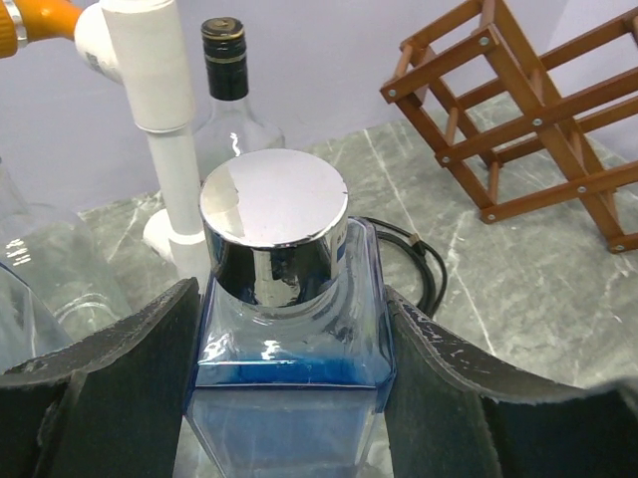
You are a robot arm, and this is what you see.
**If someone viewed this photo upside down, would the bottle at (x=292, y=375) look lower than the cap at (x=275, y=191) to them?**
no

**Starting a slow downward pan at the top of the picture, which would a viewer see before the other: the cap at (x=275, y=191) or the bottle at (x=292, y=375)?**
the cap

